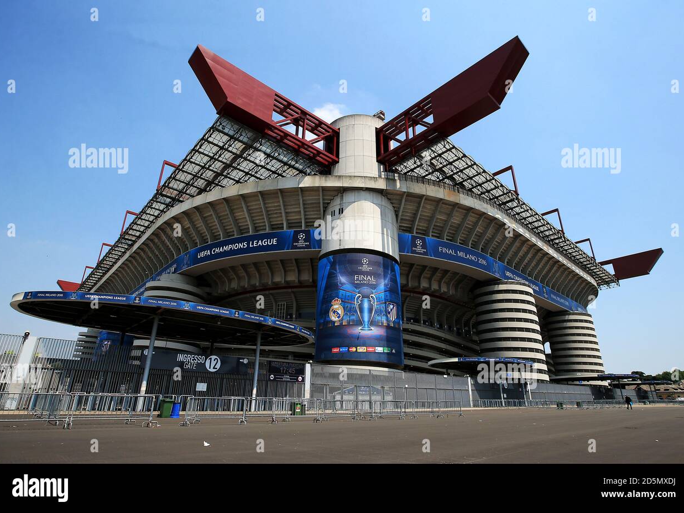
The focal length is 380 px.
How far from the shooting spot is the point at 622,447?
27.1 ft

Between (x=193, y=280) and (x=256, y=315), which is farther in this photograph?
(x=193, y=280)

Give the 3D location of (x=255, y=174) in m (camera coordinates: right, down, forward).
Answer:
(-10.19, -9.73, 45.39)

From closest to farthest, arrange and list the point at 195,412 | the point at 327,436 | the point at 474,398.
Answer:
1. the point at 327,436
2. the point at 195,412
3. the point at 474,398

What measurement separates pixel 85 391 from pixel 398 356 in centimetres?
2499

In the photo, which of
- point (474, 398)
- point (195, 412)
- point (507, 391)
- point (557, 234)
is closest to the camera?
point (195, 412)

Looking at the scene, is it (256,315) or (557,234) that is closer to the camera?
(256,315)

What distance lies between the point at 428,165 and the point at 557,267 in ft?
112

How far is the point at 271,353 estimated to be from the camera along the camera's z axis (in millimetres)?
49522

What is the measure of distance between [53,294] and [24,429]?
30.3 feet

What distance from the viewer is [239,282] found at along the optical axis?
161 ft

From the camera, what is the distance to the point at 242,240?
43.4 m

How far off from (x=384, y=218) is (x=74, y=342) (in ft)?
96.1

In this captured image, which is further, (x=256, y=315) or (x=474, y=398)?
(x=474, y=398)

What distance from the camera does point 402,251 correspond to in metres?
43.0

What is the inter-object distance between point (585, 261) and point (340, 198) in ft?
182

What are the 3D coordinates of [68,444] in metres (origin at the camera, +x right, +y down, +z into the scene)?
(-5.44, 3.74, 7.66)

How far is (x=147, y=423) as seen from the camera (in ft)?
44.7

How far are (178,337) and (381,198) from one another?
24584 millimetres

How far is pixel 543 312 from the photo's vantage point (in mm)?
70060

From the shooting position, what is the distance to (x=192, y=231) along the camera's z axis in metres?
47.1

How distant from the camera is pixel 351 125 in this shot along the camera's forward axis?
45395 millimetres

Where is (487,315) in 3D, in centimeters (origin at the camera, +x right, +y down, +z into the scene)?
(1935, 781, 5090)
